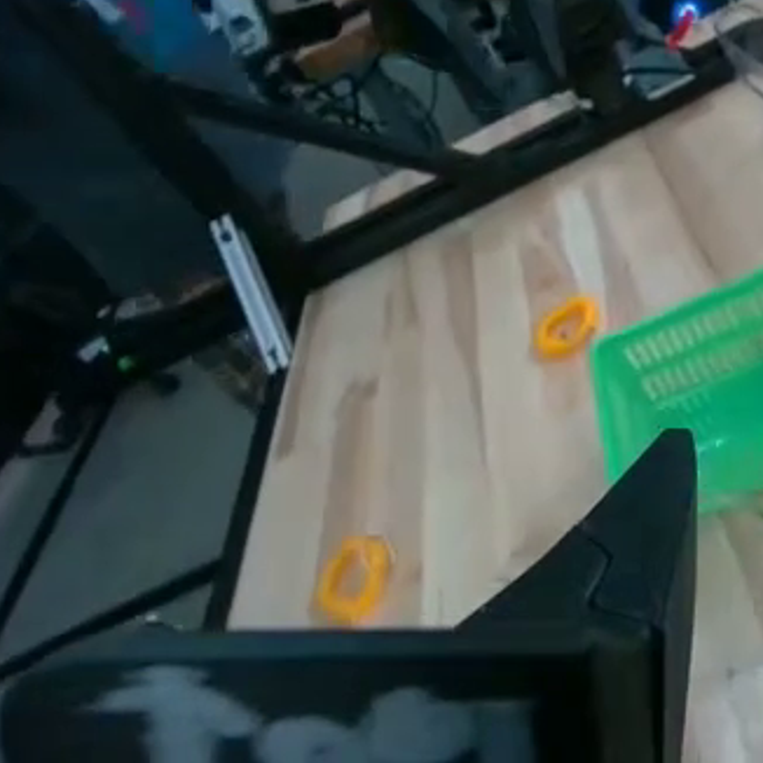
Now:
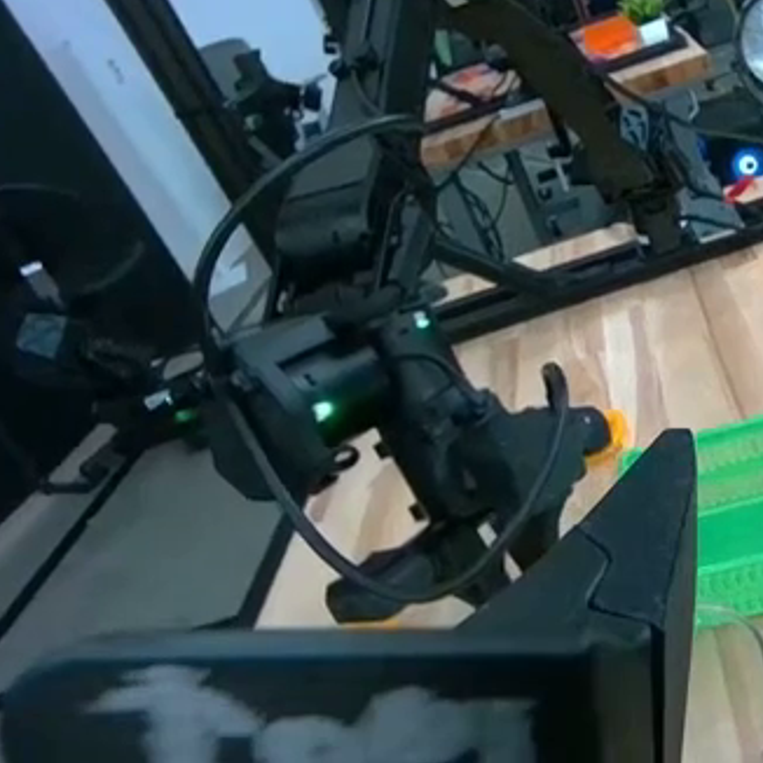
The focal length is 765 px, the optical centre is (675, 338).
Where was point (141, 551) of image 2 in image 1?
[136, 499]
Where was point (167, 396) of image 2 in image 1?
[103, 345]
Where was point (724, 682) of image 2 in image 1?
[739, 561]
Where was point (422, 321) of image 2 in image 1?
moved
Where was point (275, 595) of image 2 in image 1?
[255, 531]
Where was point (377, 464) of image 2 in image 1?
[338, 390]
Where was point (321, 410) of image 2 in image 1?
moved
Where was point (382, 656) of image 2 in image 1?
on the gripper
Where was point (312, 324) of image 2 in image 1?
moved
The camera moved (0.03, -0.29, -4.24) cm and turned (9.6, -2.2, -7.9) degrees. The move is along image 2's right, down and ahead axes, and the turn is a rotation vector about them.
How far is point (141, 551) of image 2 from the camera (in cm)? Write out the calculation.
In image 1: (136, 499)
Lens distortion: too large to triangulate
Estimated depth ~ 226.0 cm
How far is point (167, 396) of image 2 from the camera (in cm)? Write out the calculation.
In image 1: (103, 345)
Lens distortion: too large to triangulate
Estimated depth ~ 82.3 cm
